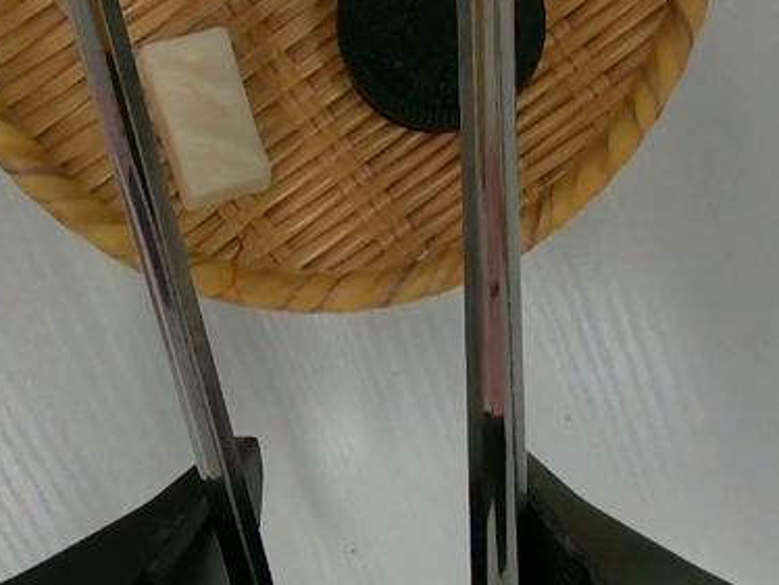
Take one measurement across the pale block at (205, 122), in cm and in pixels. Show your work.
Physical size ≈ 3.5 cm
Edge pixels: (179, 38), (230, 199)
Size in pixels = √((230 - 179)² + (199 - 38)²) = 169 px
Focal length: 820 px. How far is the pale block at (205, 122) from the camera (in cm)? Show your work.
Depth = focal length × physical size / size in pixels = 820 × 3.5 / 169 = 17.0 cm
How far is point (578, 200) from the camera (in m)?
0.19
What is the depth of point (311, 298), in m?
0.19
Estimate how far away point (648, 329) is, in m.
0.22
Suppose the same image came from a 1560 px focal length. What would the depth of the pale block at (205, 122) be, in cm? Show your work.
Depth = focal length × physical size / size in pixels = 1560 × 3.5 / 169 = 32.3 cm
